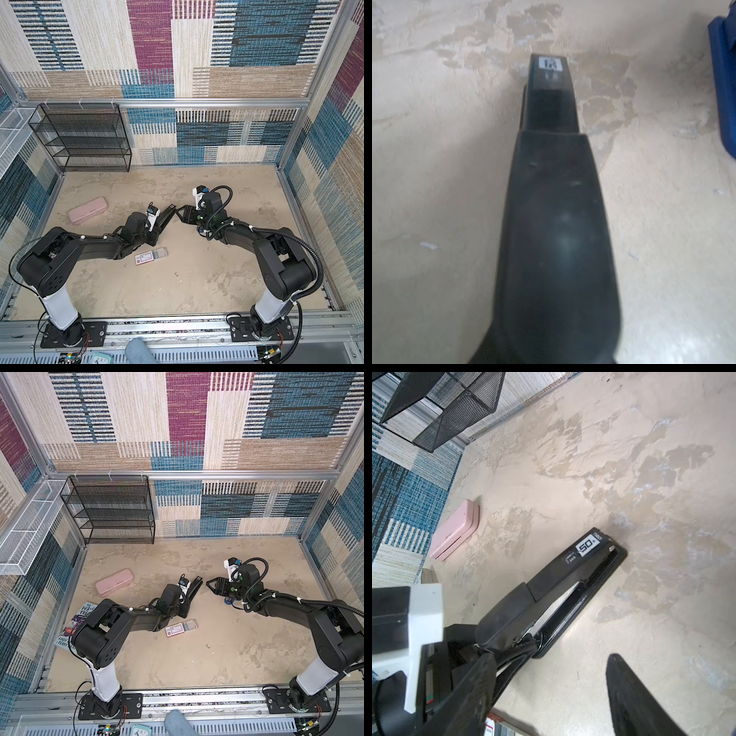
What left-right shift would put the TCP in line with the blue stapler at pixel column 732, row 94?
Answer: right: 155 mm
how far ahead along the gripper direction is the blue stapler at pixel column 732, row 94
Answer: 109 mm
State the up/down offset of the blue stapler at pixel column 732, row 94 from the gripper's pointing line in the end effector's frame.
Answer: up: 69 mm
